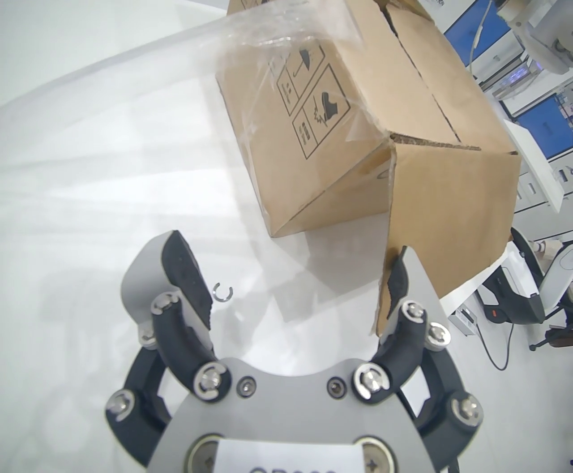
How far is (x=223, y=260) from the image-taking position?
0.211 metres

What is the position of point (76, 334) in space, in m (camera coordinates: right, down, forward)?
(-0.159, 0.072, 0.146)

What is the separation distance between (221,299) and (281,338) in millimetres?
73

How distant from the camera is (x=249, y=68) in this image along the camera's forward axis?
0.658ft

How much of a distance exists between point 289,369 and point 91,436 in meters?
0.157

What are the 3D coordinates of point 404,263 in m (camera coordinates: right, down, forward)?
(0.056, 0.014, 0.107)

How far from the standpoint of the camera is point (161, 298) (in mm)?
80

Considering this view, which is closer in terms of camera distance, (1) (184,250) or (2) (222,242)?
(1) (184,250)

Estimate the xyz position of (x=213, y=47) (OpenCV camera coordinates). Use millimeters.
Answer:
(-45, -108, 116)

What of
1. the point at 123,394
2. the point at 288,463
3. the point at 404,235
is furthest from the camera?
the point at 404,235

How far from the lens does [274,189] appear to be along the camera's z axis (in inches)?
8.24

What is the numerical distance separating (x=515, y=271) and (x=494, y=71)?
15.058 feet

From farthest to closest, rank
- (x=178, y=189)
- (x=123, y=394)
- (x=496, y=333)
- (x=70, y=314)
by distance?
(x=496, y=333) > (x=178, y=189) > (x=70, y=314) > (x=123, y=394)

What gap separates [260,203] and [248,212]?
0.68 inches

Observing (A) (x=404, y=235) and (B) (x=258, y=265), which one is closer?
(A) (x=404, y=235)

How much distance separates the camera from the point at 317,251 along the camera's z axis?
0.265 metres

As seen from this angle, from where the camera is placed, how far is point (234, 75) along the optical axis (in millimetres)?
230

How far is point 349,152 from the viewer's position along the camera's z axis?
0.419ft

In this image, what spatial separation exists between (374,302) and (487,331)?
195.5 centimetres

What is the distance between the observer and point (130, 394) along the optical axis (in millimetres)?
63

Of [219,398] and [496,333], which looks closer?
[219,398]

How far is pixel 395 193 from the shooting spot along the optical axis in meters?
0.114

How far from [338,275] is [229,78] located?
0.271 m
